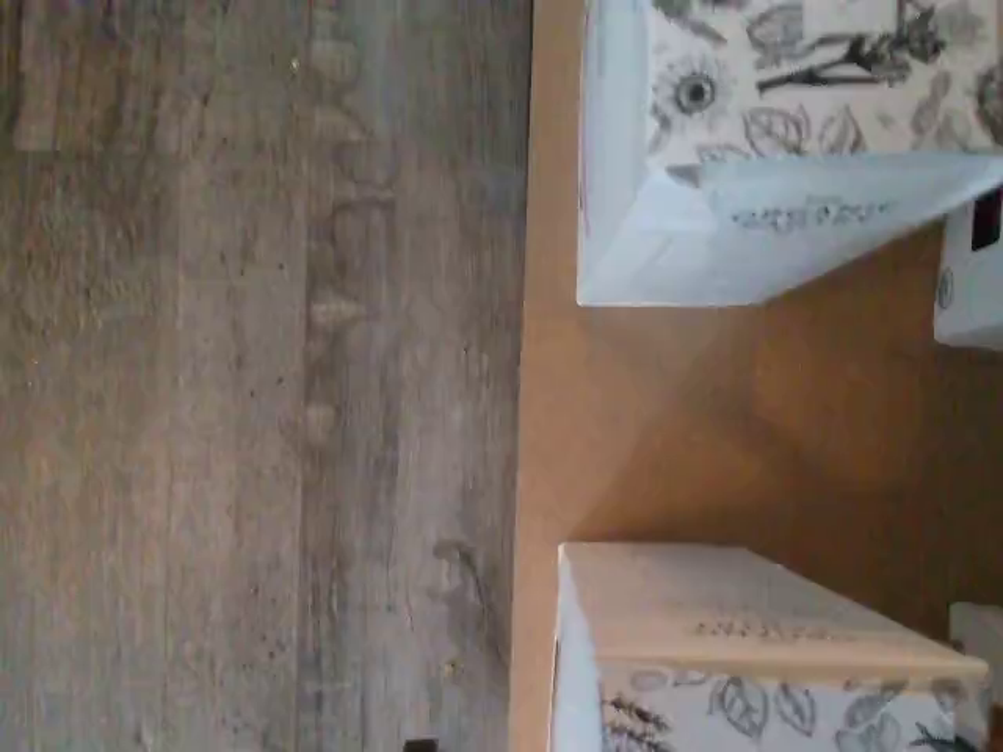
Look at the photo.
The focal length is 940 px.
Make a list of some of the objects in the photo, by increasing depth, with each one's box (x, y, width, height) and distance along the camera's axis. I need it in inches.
- white floral box: [578, 0, 425, 306]; 6.0 in
- white floral box: [550, 544, 439, 208]; 6.2 in
- white box: [934, 190, 69, 161]; 12.0 in

